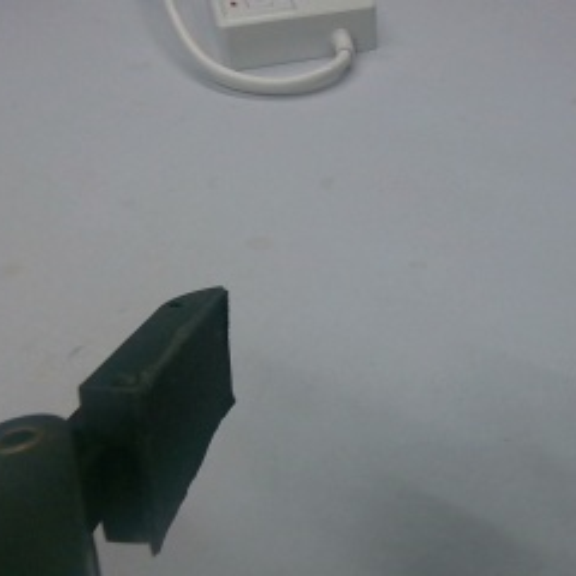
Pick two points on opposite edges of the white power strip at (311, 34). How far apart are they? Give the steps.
Physical size: about 8.5 cm
Edges: (219, 34), (375, 34)
Size in the image = 375 - 219 = 156 px
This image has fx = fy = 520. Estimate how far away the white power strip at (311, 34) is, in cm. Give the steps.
Distance = focal length * physical size / size in the image = 520 * 8.5 / 156 = 28.3 cm
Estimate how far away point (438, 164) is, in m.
0.226
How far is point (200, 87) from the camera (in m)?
0.272
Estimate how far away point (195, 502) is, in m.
0.130
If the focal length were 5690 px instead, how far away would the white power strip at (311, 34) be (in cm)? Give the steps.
Distance = focal length * physical size / size in the image = 5690 * 8.5 / 156 = 310.0 cm
